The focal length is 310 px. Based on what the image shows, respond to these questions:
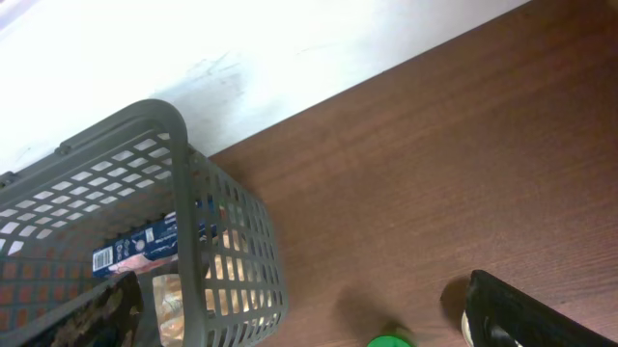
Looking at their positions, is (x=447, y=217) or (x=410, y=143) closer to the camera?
(x=447, y=217)

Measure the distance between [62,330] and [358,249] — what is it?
44.5 centimetres

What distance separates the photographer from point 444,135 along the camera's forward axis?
0.49 metres

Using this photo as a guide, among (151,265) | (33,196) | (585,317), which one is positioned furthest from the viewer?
(151,265)

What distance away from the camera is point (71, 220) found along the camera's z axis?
19.36 inches

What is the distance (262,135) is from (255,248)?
267mm

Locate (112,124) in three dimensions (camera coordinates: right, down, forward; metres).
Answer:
(-0.217, -0.053, 0.348)

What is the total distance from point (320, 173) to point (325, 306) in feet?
0.70

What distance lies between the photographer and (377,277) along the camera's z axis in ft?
1.50

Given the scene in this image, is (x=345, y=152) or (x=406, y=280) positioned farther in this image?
(x=345, y=152)

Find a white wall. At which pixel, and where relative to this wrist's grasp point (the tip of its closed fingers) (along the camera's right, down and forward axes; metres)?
(291,48), offset (-0.022, -0.217, 0.366)

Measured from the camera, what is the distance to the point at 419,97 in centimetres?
52.1

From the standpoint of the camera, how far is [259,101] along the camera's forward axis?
0.54 meters

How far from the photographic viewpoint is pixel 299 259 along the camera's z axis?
50.8 cm

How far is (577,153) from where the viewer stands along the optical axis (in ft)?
1.36

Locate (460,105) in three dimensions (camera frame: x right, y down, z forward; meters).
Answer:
(0.243, -0.106, 0.492)

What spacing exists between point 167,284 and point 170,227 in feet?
0.34

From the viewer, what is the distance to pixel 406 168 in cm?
49.2
